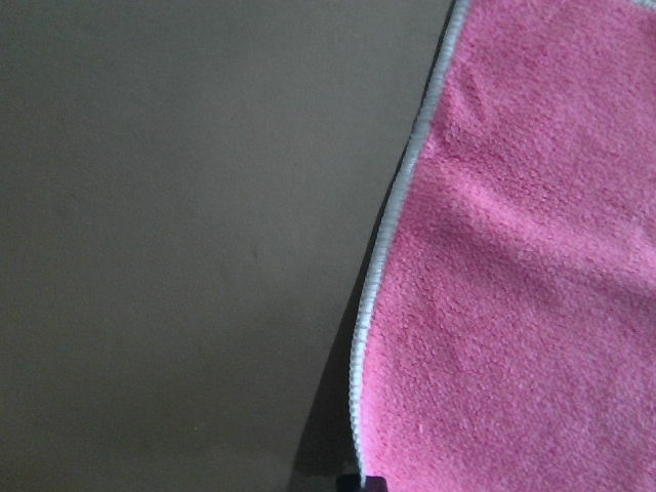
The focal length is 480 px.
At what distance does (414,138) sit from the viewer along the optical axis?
0.195 m

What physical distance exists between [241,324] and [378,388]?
0.189 ft

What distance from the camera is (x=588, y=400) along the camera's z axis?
0.188 m

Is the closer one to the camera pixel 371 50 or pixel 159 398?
pixel 159 398

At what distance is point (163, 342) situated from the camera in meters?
0.177

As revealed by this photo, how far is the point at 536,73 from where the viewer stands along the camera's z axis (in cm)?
20.2

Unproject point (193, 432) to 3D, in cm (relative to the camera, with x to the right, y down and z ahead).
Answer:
(-5.0, 6.7, 17.5)

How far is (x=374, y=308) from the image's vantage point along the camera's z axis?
184 mm

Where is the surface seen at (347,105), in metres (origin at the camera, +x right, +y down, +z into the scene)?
(0.008, -0.059, 0.194)

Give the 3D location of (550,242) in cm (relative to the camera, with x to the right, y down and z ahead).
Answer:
(8.9, -0.3, 19.2)

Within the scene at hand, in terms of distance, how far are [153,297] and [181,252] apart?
0.065 feet

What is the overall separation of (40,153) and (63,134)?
1.1 centimetres

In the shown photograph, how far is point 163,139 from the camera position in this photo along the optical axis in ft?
0.606

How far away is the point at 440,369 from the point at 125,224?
0.433ft

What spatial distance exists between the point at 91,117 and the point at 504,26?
0.174 m

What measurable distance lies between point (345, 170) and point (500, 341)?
0.091m

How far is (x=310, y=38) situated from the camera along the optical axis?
196mm

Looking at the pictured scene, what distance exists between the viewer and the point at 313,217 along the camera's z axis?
0.616ft

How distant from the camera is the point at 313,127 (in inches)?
7.54
